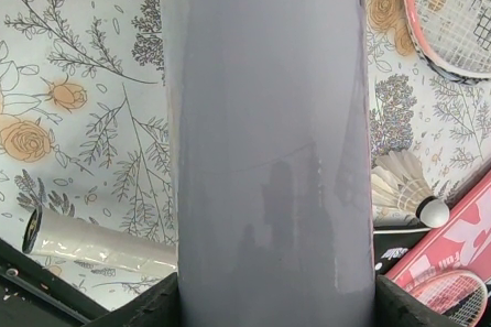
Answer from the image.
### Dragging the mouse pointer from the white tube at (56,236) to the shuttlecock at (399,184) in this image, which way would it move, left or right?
right

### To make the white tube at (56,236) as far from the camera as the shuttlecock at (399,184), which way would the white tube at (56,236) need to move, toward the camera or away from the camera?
away from the camera

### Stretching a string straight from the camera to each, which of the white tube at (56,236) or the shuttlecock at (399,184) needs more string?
the shuttlecock

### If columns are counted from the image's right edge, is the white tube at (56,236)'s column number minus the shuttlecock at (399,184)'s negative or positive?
positive

